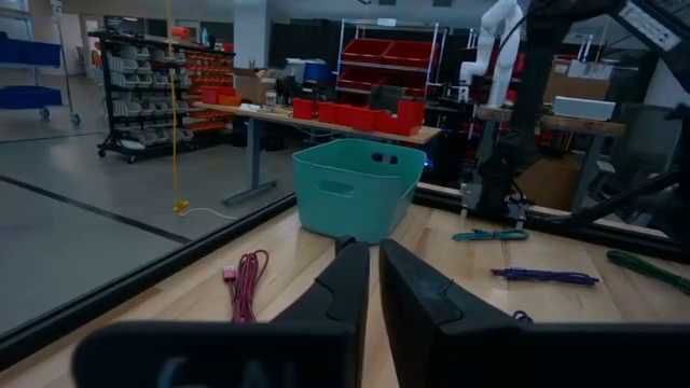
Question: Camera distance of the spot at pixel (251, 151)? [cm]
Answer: around 314.9 centimeters

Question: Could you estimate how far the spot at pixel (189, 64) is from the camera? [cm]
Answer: around 412.6 centimeters

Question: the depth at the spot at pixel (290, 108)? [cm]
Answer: around 285.5 centimeters

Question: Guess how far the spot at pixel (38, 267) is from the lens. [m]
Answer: around 1.791 meters

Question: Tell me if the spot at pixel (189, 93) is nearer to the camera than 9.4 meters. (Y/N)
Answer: Y

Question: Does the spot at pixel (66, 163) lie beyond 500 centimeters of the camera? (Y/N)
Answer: N

